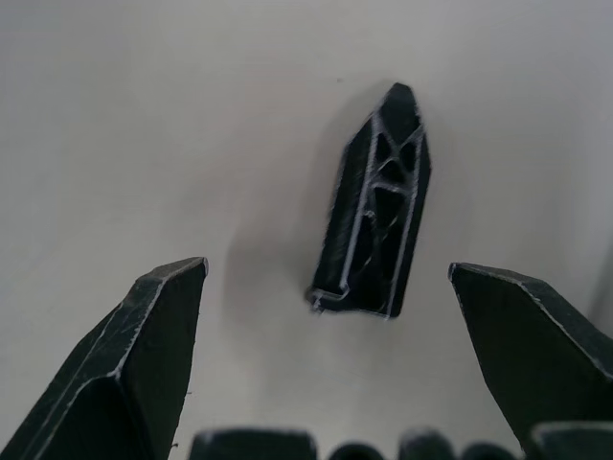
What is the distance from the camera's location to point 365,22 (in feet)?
0.387

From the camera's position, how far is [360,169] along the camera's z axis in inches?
4.15

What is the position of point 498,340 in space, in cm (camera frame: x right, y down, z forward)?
(4.2, 2.5, 8.2)

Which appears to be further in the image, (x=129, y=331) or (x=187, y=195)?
(x=187, y=195)

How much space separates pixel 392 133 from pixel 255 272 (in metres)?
0.057

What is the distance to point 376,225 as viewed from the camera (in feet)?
0.347

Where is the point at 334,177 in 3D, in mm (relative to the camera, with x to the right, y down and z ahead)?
(8, -15, 113)

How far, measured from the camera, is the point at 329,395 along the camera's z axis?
0.356ft

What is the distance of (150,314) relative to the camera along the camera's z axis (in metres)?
0.066

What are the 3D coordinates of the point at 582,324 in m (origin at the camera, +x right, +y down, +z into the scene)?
(0.049, 0.017, 0.065)

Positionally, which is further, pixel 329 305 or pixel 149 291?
pixel 329 305

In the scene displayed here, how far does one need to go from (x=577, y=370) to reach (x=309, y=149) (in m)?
0.083

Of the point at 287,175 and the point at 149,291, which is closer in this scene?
the point at 149,291

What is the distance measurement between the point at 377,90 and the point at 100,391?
0.341 feet

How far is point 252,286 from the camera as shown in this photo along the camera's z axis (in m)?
0.112

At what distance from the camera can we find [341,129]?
11.4 cm

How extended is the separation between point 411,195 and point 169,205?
7.2 cm

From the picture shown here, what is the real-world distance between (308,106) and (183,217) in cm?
5.1

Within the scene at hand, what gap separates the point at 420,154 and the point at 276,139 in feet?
0.143

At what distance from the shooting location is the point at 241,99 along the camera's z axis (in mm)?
116

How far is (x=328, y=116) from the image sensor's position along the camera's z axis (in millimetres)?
114
